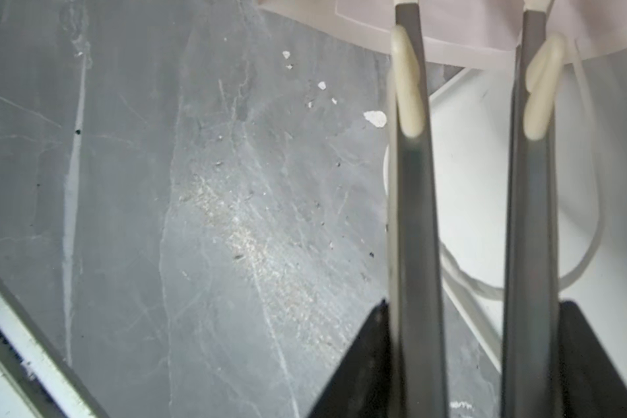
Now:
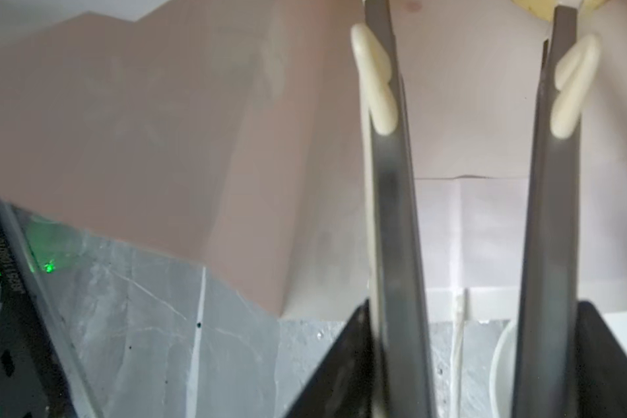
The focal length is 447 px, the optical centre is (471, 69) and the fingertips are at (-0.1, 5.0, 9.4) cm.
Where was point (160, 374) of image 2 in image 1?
[30, 178]
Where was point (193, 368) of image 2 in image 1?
[71, 171]
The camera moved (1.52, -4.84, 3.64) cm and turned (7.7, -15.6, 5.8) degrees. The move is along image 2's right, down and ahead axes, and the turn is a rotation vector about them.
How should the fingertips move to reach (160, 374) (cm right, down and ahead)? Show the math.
Same point in image 1: (30, 178)
Lens distortion: small, but non-square pixels can throw off triangulation
Depth by eye ~ 24.9 cm
Right of the camera ~ -17.5 cm
Down from the camera ~ 16.1 cm
From the fingertips = (right, down, depth) - fingertips = (-17.5, 16.1, 24.9) - (-0.1, 5.0, 9.4) = (-17.4, 11.1, 15.5) cm
If I closed now, would that point be between the fingertips? no
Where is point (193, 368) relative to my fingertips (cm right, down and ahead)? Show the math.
Same point in image 1: (71, 171)
Lens distortion: small, but non-square pixels can throw off triangulation
Depth by eye ~ 24.5 cm
Right of the camera ~ -15.5 cm
Down from the camera ~ 15.5 cm
From the fingertips = (right, down, depth) - fingertips = (-15.5, 15.5, 24.5) - (-0.1, 5.0, 9.4) = (-15.4, 10.5, 15.1) cm
If I closed now, would that point be between the fingertips? no
